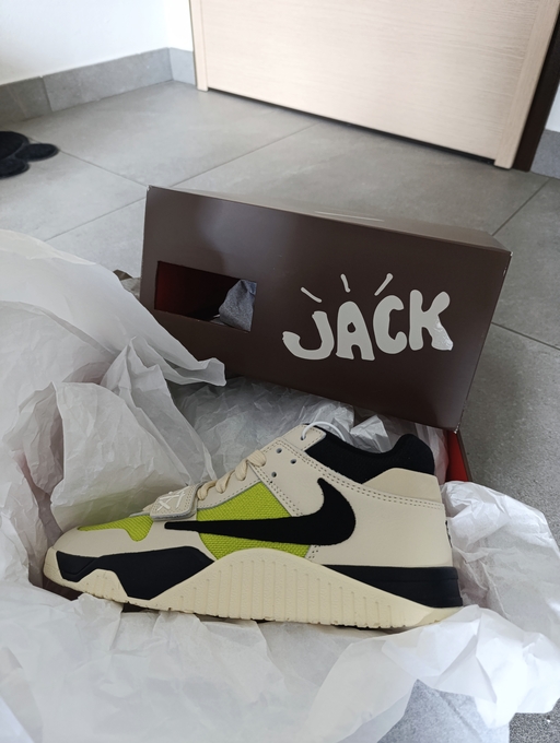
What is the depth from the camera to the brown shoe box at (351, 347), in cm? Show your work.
Edge pixels: (140, 289), (480, 356)
Real span across the line of sight ≈ 38.7 cm
Apparent span = √((480 - 140)² + (356 - 289)²) = 347 px
Focal length ≈ 490 px
Depth = focal length × real span / apparent span = 490 × 38.7 / 347 = 54.6 cm
